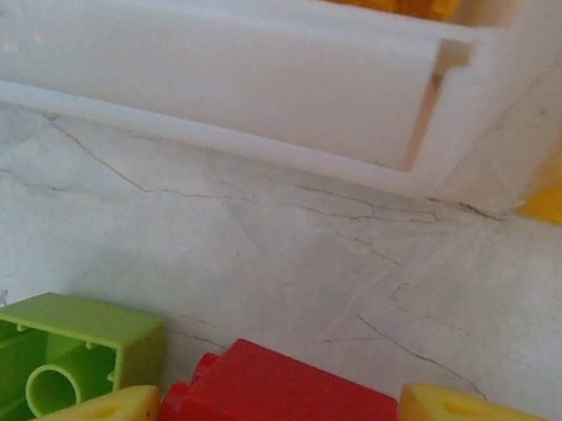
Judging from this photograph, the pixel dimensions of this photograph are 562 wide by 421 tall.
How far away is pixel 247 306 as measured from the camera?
0.364ft

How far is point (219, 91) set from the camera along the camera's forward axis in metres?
0.07

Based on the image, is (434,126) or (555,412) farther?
(555,412)

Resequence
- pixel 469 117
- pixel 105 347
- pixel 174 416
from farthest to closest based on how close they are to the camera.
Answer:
1. pixel 105 347
2. pixel 174 416
3. pixel 469 117

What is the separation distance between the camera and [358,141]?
0.226 feet

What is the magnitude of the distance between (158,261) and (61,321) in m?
0.03

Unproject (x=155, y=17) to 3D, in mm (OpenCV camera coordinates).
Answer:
(-17, -26, 66)

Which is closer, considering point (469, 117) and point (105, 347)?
point (469, 117)

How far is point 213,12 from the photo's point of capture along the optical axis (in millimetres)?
63

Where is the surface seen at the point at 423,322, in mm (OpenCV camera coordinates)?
(30, 24, 103)

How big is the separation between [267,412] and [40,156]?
0.279 ft

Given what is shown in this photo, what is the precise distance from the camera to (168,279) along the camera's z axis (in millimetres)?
115

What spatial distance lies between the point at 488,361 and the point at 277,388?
1.79 inches

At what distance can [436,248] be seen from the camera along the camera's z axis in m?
0.10

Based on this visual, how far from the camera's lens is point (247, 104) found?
0.231 ft

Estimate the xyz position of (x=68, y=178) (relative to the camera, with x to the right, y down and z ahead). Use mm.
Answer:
(-52, -8, 119)

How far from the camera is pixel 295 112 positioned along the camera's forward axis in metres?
0.07

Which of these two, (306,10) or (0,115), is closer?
(306,10)

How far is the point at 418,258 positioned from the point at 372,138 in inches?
1.70

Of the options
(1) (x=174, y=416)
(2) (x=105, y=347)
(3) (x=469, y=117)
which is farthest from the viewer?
(2) (x=105, y=347)

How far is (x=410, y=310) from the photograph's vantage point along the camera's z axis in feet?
0.34

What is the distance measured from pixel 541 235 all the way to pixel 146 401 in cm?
8.2

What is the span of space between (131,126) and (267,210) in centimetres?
3.8
